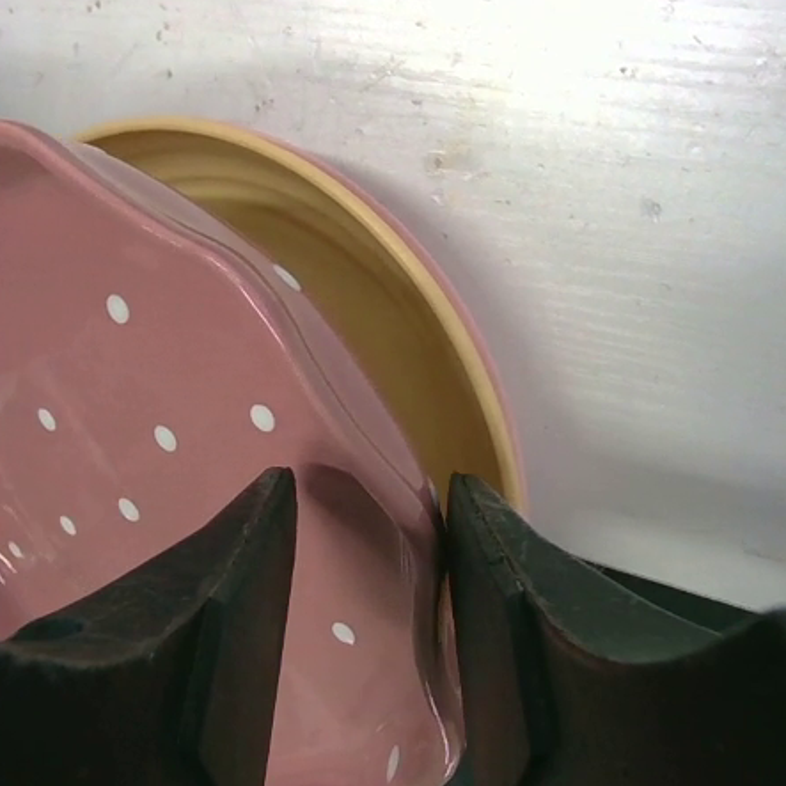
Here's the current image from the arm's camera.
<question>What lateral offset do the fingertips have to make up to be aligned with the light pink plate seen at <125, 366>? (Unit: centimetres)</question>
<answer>I'd say 5.5 cm left.</answer>
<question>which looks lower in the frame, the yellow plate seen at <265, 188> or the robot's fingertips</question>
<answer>In the frame, the robot's fingertips appear lower than the yellow plate seen at <265, 188>.</answer>
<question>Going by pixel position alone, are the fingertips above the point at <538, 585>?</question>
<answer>Yes.</answer>
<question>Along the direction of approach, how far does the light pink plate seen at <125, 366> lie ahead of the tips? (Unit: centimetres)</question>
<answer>The light pink plate seen at <125, 366> is 3.3 cm ahead.</answer>
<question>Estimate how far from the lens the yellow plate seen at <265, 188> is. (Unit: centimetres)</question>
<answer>It's about 21.5 cm away.</answer>
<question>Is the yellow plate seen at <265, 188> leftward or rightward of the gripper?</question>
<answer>From what I can see, left.</answer>
